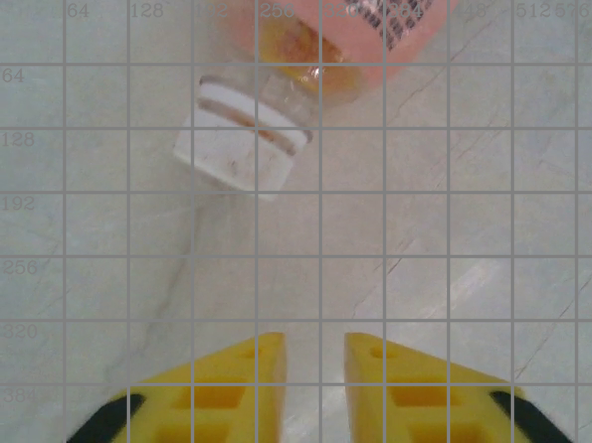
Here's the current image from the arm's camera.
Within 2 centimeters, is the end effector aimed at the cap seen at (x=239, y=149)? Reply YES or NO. NO.
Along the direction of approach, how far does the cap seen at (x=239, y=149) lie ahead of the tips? Approximately 1.9 centimeters.
